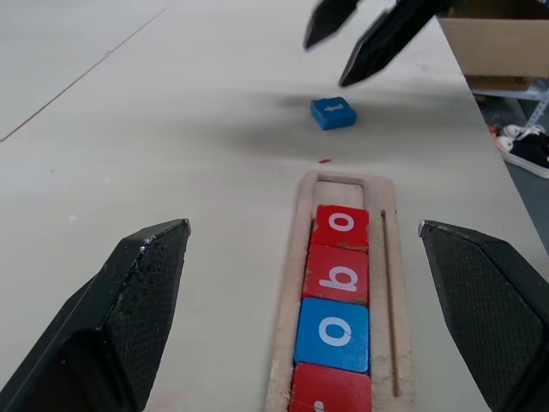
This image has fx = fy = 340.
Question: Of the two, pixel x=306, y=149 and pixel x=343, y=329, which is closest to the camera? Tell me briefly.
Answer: Closer: pixel x=343, y=329

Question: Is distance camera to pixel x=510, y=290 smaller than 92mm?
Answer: yes

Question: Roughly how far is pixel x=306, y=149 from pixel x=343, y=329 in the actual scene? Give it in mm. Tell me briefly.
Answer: Close to 145mm.

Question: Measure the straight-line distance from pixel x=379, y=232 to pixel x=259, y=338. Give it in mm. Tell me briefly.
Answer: About 87mm, straight-line.

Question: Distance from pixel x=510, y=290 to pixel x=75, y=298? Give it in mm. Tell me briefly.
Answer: Looks like 83mm.

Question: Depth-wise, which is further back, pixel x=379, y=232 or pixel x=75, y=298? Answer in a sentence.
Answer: Pixel x=379, y=232, it's more distant.

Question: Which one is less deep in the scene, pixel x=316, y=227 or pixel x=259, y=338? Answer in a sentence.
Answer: It's pixel x=259, y=338.

